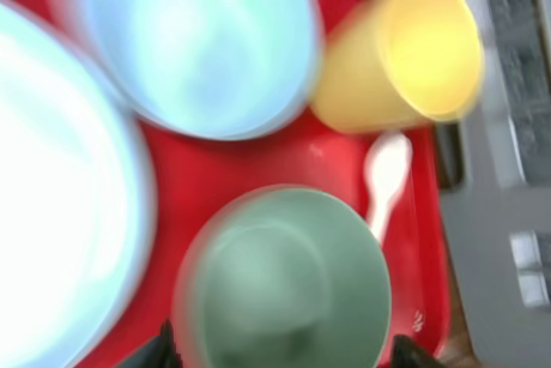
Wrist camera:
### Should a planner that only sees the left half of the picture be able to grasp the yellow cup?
no

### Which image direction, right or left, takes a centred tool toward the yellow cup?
right

